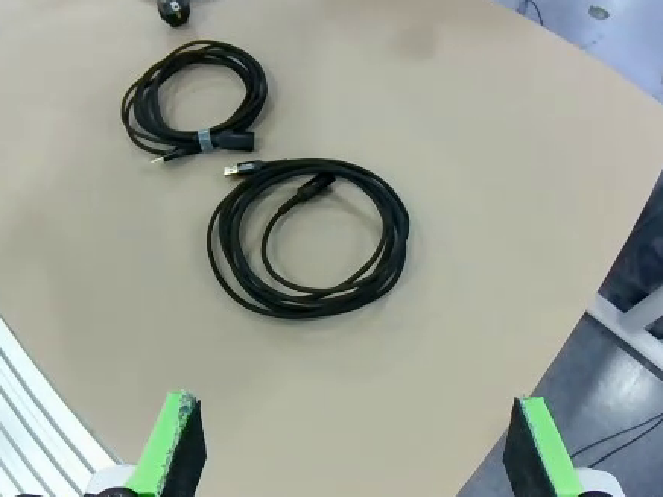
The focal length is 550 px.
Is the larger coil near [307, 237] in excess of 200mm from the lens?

Yes.

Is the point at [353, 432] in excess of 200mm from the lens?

Yes.

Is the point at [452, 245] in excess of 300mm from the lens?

Yes.

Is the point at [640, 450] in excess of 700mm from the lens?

Yes.

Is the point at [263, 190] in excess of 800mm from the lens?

No.

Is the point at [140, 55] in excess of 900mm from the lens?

No.

